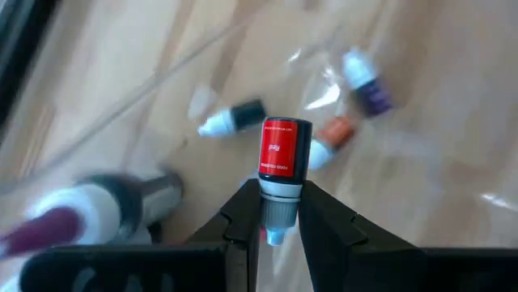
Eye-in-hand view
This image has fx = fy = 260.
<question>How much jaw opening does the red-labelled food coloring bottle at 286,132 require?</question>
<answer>roughly 1.5 centimetres</answer>
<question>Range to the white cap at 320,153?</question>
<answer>roughly 17.6 centimetres</answer>
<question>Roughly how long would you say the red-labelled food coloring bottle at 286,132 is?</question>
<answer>roughly 4.6 centimetres</answer>
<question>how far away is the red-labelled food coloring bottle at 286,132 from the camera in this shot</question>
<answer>roughly 9.0 centimetres</answer>
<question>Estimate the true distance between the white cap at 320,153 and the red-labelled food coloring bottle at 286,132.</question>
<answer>roughly 9.3 centimetres</answer>
